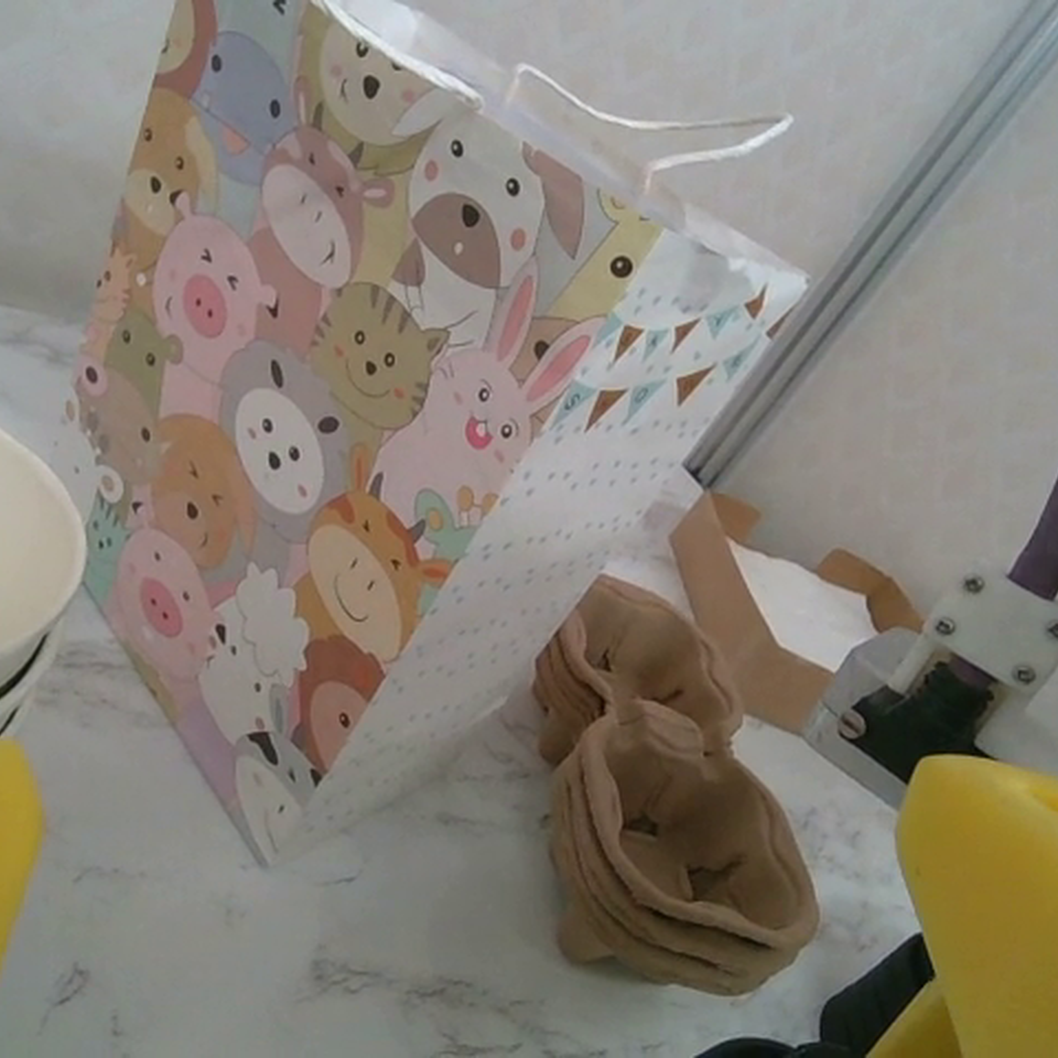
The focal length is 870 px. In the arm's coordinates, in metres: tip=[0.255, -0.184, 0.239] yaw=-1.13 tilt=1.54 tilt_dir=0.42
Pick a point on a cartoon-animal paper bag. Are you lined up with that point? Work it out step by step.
Cartoon-animal paper bag: pixel (400, 362)
Going straight down, the gripper lands: below the image
Error right in the image ≈ -0.012 m
Error up in the image ≈ 0.179 m
Image right, in the arm's axes = (cos(yaw), sin(yaw)) = (cos(-1.13), sin(-1.13)) = (0.427, -0.904)
Image up, in the arm's axes = (-sin(yaw), cos(yaw)) = (0.904, 0.427)
Move = error right · image right + error up · image up = -0.012 · (0.427, -0.904) + 0.179 · (0.904, 0.427) = (0.157, 0.087) m
Goal = tip + move = (0.255, -0.184) + (0.157, 0.087) = (0.412, -0.097) m
Distance to move = √(0.157² + 0.087²) = 0.179 m
Lined up (within 0.02 m)? 0.179 ≥ 0.02, so no
